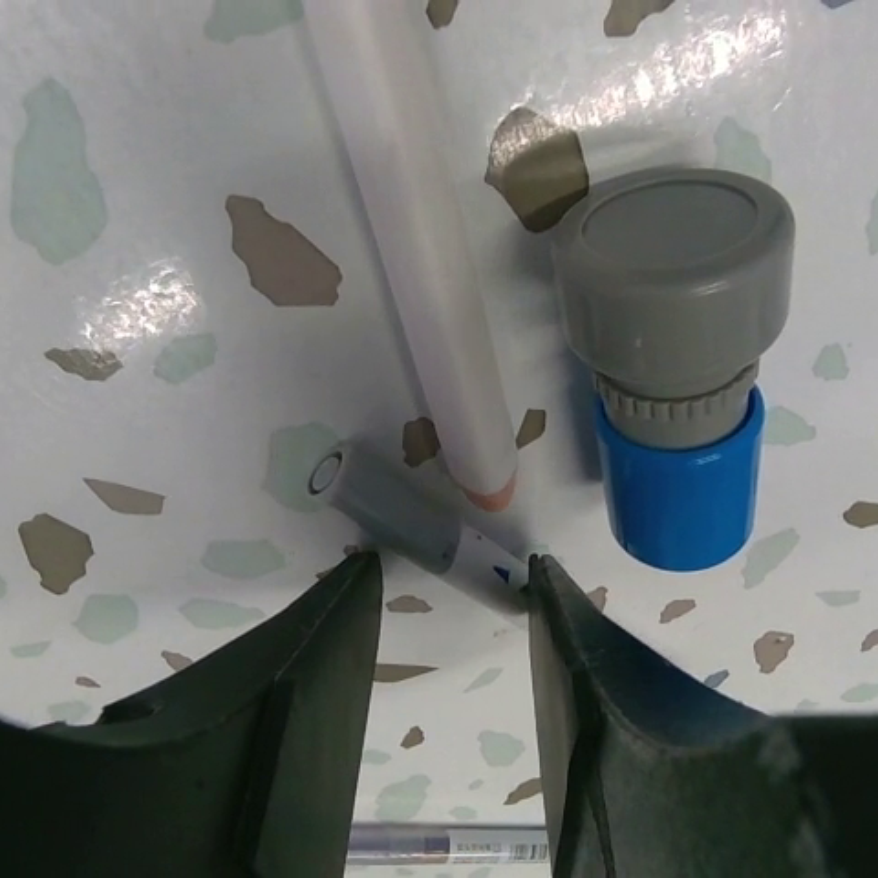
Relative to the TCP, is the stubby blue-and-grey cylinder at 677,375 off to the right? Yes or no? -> yes
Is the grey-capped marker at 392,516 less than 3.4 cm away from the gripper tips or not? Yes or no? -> yes
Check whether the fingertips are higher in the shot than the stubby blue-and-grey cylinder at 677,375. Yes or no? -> no
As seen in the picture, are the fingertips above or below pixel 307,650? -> above
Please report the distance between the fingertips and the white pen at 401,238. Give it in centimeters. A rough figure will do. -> 7 cm
